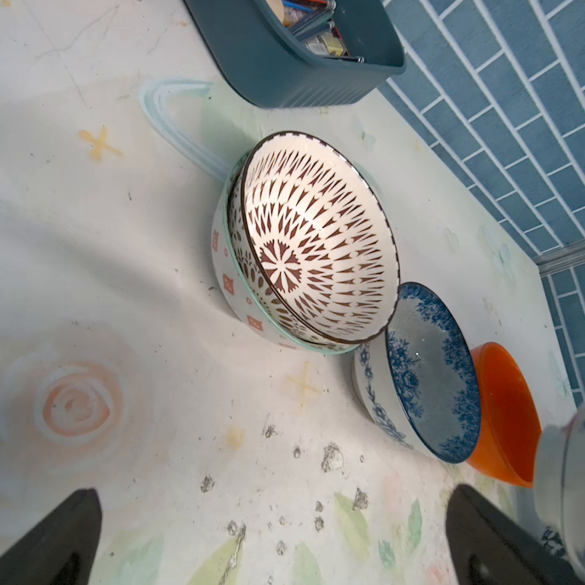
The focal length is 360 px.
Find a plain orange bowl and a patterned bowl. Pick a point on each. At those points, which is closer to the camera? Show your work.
Plain orange bowl: pixel (509, 418), depth: about 32.4 cm
Patterned bowl: pixel (309, 227), depth: about 25.1 cm
Compare the depths: 25.1 < 32.4
Closer: patterned bowl
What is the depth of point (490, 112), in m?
0.556
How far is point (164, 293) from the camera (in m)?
0.200
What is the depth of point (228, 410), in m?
0.203
